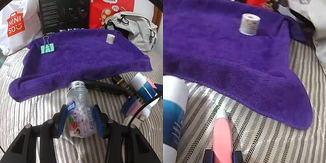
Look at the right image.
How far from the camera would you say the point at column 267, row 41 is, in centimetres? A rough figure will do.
25 centimetres or so.
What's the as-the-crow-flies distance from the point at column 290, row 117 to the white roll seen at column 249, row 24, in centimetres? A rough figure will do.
Approximately 16 centimetres.
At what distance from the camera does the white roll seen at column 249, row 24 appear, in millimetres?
Close to 240 millimetres.
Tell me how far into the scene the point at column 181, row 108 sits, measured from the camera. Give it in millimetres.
Estimated at 110 millimetres.
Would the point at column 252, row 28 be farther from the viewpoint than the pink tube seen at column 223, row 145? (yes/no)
Yes.
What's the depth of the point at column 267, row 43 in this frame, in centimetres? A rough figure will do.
25 centimetres, roughly.
